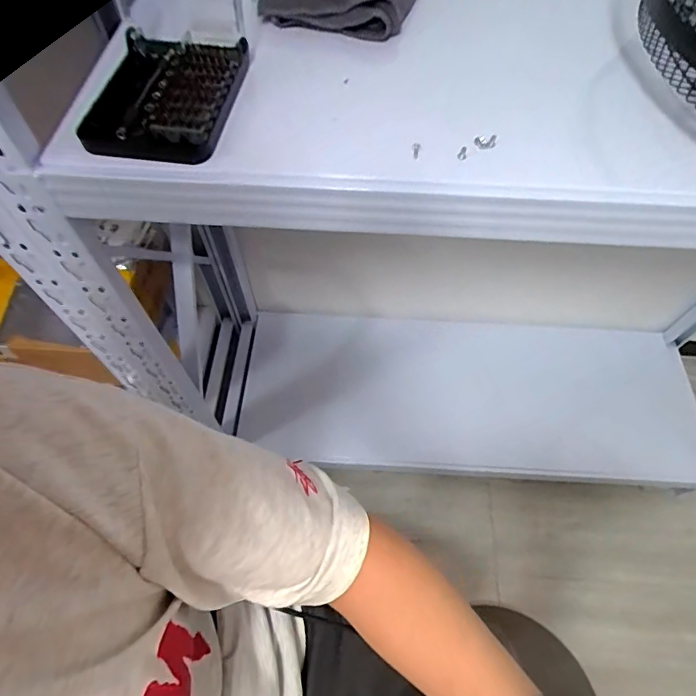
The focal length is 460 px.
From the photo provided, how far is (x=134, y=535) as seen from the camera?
21.1cm

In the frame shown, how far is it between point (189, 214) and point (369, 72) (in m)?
0.317

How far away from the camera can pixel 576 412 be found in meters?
1.151

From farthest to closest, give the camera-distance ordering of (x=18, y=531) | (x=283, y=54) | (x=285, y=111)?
(x=285, y=111) → (x=283, y=54) → (x=18, y=531)

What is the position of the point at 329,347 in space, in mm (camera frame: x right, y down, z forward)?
(-47, -1, 1195)

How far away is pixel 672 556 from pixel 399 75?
117.3 cm

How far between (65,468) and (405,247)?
904mm

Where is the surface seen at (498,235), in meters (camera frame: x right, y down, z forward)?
(0.136, -0.102, 0.417)

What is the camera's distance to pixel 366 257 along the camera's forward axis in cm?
105.7

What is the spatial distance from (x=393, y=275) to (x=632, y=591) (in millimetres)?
888

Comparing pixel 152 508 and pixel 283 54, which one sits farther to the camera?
pixel 283 54

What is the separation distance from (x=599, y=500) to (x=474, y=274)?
24.38 inches

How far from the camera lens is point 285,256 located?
3.550 ft

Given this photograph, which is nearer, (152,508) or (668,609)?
(152,508)

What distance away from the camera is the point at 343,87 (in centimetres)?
58.8

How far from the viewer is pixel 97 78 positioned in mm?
440

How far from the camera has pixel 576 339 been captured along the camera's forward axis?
1.192 meters

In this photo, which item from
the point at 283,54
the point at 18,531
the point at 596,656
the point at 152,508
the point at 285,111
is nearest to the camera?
the point at 18,531

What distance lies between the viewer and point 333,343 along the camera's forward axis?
1.194m

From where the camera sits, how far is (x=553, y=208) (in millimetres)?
390

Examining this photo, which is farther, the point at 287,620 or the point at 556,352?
the point at 556,352

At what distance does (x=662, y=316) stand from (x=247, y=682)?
48.23 inches

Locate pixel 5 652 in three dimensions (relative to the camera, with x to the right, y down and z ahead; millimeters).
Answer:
(-127, 113, 171)
